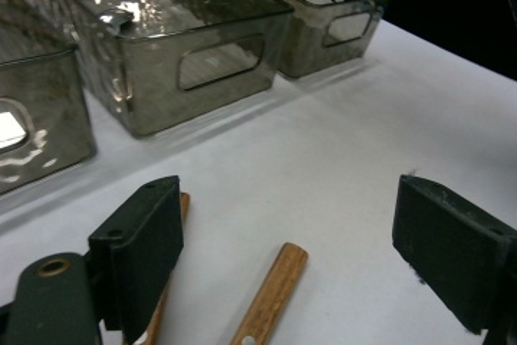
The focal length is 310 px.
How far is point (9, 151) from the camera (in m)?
0.164
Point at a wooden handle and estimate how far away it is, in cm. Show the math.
Position in the image: (263, 314)
Opposite edges: (258, 292), (285, 306)
Size in pixels = sqrt((285 - 258)**2 + (306 - 292)**2) = 30 px
True size ~ 1.5 cm
Depth = focal length * true size / size in pixels = 310 * 1.5 / 30 = 15.5 cm
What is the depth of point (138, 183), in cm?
20.4
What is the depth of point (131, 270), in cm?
6.6
